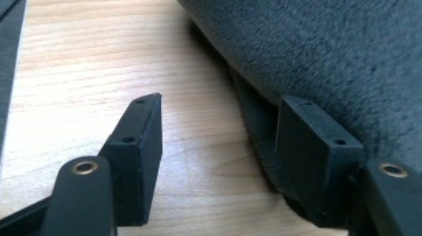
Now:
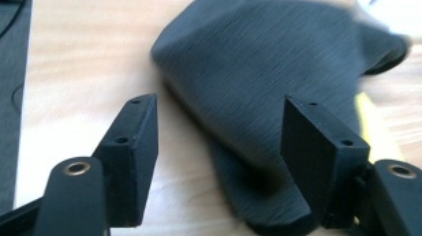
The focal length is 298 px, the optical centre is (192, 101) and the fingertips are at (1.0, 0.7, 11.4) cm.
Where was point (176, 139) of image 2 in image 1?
[202, 95]
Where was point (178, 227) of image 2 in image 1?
[201, 200]
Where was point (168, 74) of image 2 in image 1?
[193, 16]
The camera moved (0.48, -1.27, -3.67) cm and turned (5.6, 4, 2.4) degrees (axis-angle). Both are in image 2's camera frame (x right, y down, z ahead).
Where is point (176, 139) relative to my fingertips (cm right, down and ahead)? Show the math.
Same point in image 1: (202, 95)
Lens distortion: small
Without the rotation = (202, 95) rotated by (-5.6, -4, -2.4) degrees = (182, 124)
Shift in y = 124 - 139 = -15 px
Pixels from centre = 124 - 101 = 23 px
Depth = (focal length * move down - pixels from centre * move ahead) / shift = (298 * (-1.27) - 23 * (-3.67)) / (-15) = (-378.46 - (-84.41)) / (-15) = -294.05 / (-15) = 19.6 cm
Right of the camera = (x - centre x) * depth / focal length = (176 - 192) * 19.6 / 298 = -1.1 cm
Down from the camera = (y - centre y) * depth / focal length = (139 - 101) * 19.6 / 298 = 2.5 cm
Offset = (right, down, depth) - fingertips = (-1.1, 2.5, 19.6) - (1.0, 0.7, 11.4) = (-2.1, 1.8, 8.2) cm
If I closed now, would that point be between the fingertips? no
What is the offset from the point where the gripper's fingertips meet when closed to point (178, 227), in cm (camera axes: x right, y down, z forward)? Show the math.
Same point in image 1: (201, 200)
Lens distortion: small
Without the rotation = (201, 200) rotated by (-5.6, -4, -2.4) degrees = (185, 233)
Shift in x = 185 - 178 = 7 px, too small to triangulate
Depth ≈ 16.2 cm
Right of the camera = (x - centre x) * depth / focal length = (178 - 192) * 16.2 / 298 = -0.8 cm
Down from the camera = (y - centre y) * depth / focal length = (227 - 101) * 16.2 / 298 = 6.8 cm
Offset = (right, down, depth) - fingertips = (-0.8, 6.8, 16.2) - (1.0, 0.7, 11.4) = (-1.8, 6.1, 4.8) cm
If I closed now, would that point be between the fingertips? no
